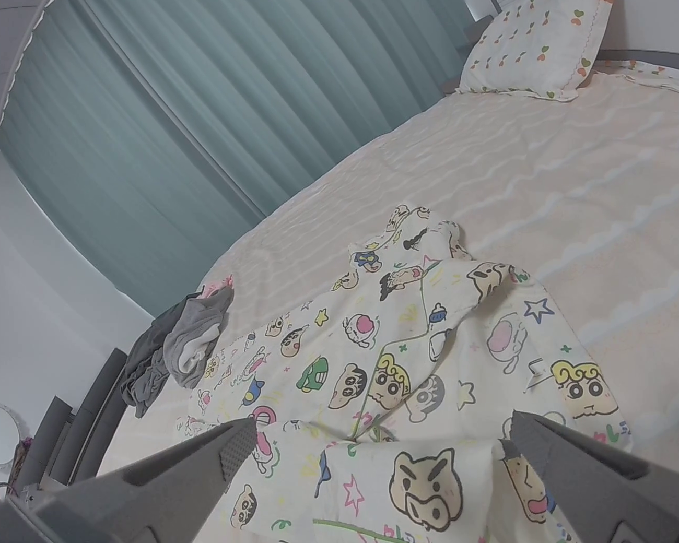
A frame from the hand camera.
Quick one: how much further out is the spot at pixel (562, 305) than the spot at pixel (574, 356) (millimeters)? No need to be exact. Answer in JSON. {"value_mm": 34}
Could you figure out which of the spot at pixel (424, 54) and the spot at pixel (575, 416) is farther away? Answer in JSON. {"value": "spot at pixel (424, 54)"}
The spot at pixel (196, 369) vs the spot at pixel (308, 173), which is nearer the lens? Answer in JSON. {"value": "spot at pixel (196, 369)"}
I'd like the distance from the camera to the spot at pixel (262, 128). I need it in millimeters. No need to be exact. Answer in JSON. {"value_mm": 1471}
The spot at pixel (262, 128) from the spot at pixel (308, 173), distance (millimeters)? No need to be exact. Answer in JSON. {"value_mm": 380}
